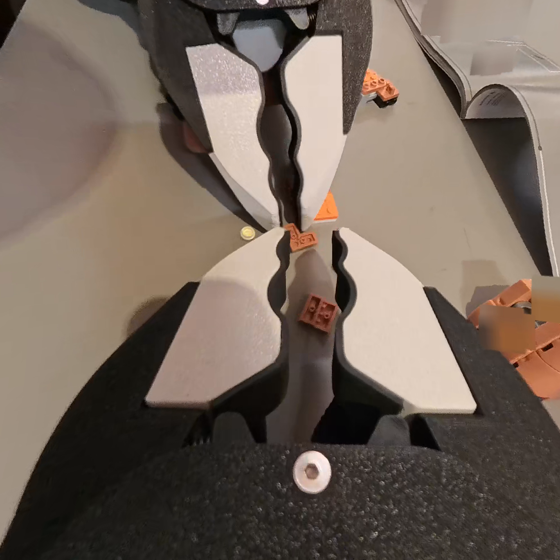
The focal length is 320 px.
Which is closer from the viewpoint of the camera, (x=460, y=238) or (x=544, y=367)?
(x=544, y=367)

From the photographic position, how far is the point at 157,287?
16.3 cm

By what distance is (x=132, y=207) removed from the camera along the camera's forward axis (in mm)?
175

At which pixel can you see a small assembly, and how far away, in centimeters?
(379, 87), 21.6 centimeters

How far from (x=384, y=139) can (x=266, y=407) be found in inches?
8.18

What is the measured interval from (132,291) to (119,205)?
0.049 meters

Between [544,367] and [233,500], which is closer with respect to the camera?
[233,500]

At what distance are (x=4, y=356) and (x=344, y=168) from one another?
0.645 feet

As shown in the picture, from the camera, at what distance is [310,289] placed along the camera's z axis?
0.172 meters

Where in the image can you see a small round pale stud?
[246, 233]

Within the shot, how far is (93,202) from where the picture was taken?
173mm

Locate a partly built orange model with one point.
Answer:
(546, 355)

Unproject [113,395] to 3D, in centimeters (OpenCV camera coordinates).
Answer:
(-3.3, 2.3, 7.0)

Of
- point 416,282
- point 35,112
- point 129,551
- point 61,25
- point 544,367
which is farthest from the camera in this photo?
point 61,25

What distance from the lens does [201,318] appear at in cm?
8.6

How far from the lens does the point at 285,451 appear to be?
2.20 inches

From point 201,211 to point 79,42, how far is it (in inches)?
5.88

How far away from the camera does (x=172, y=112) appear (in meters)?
0.199

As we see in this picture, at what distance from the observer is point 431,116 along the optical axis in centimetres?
23.0

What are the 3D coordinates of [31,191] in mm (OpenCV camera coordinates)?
(-125, -47, 172)

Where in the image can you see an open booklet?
(506,87)

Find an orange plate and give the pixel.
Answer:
(326, 209)
